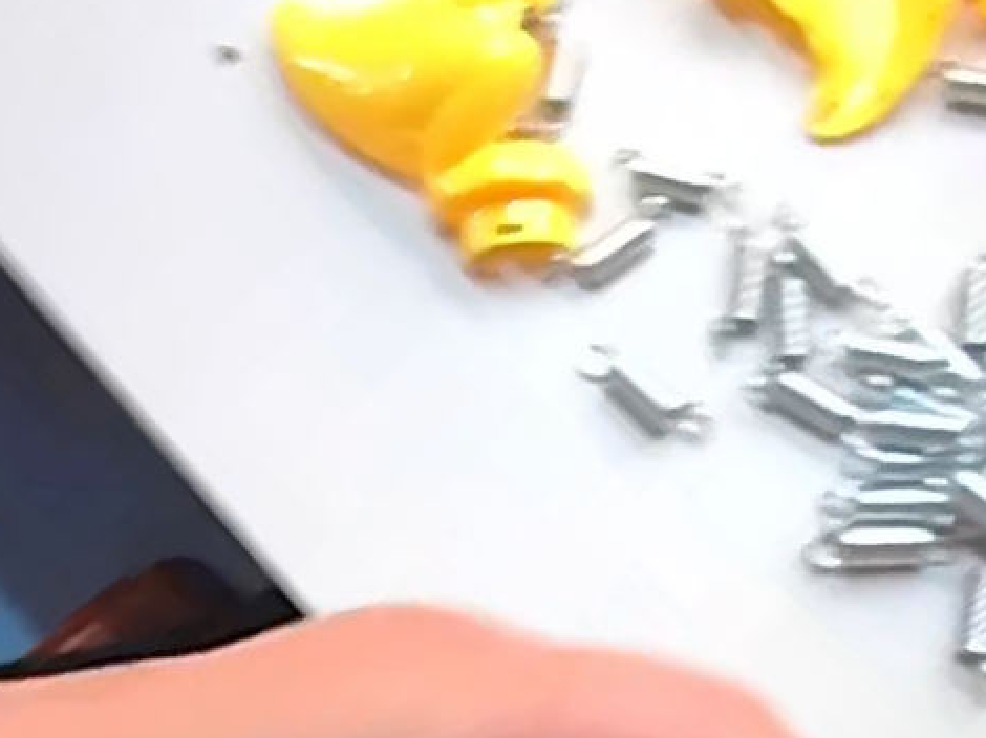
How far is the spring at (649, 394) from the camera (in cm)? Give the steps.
Endpoints: (579, 359), (701, 437)
True span ≈ 2.8 cm
Span in the image = √((701 − 579)² + (437 − 359)²) = 145 px
Focal length ≈ 1450 px
Depth = focal length × true span / span in the image = 1450 × 2.8 / 145 = 28.0 cm
